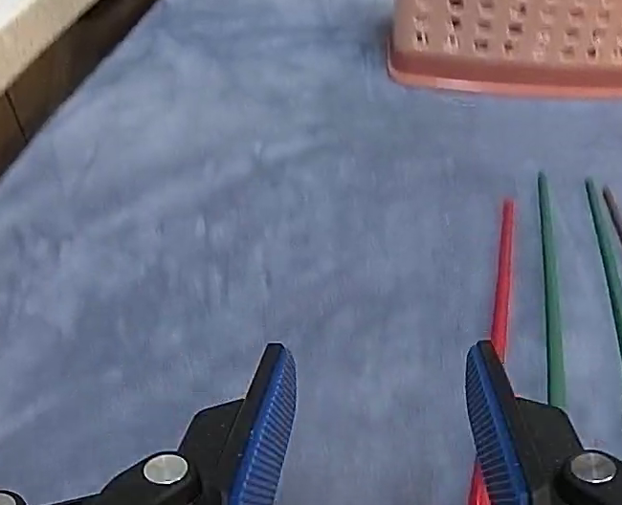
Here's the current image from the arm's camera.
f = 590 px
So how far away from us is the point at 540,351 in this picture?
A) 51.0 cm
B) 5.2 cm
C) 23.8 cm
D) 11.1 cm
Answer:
C
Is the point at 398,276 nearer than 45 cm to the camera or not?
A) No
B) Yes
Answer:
B
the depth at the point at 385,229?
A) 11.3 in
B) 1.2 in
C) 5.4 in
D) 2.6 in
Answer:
A
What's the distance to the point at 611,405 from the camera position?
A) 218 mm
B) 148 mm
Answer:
A
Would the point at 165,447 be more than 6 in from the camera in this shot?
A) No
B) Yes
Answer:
B
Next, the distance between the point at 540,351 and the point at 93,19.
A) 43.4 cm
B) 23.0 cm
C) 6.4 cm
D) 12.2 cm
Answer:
A
